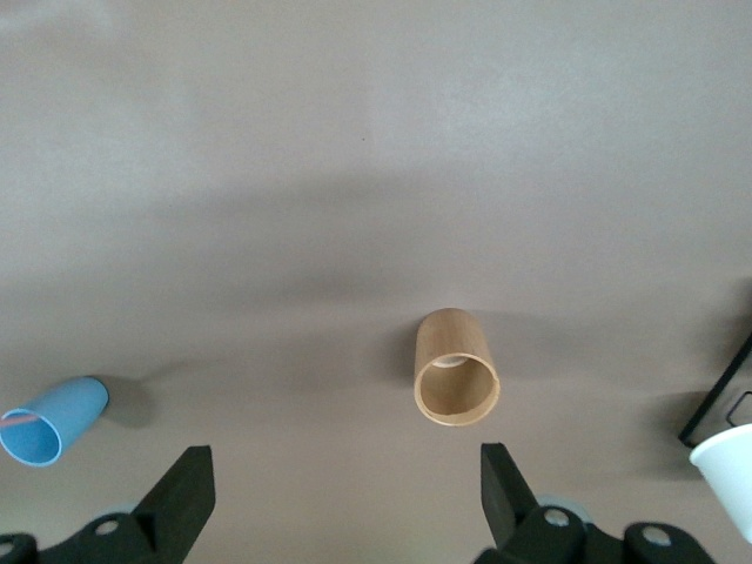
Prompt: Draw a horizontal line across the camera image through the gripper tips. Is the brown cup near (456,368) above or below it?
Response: The brown cup near (456,368) appears above the gripper tips in the camera image.

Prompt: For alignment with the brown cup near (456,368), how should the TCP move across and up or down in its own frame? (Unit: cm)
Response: It's 10.6 cm right and 8.3 cm down in the gripper's frame.

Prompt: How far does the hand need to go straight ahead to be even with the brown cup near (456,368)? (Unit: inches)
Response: 14.3 in or so.

